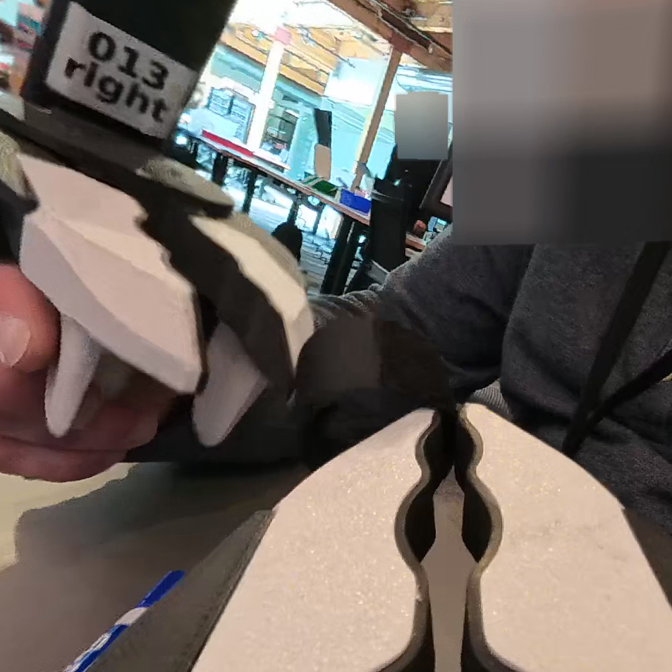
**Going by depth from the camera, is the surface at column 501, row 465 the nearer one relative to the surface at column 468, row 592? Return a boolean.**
false

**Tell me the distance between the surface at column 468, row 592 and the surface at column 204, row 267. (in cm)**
about 14.1 cm

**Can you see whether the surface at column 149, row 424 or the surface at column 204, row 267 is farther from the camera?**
the surface at column 149, row 424

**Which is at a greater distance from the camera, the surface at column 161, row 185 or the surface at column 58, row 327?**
the surface at column 161, row 185

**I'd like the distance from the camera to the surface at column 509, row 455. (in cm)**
about 10.0 cm

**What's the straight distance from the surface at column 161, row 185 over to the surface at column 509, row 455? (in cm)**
about 15.6 cm

